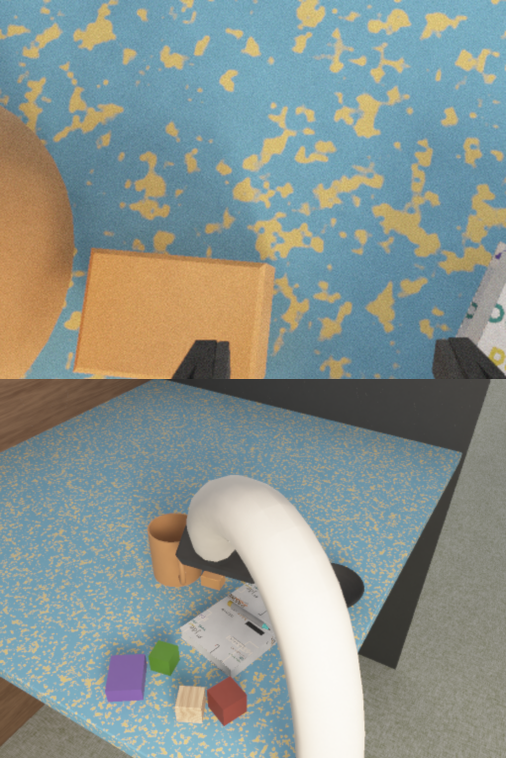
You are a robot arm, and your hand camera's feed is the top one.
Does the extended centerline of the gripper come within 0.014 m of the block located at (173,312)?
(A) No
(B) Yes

A

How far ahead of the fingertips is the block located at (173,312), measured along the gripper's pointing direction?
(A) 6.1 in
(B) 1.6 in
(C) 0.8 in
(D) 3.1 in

C

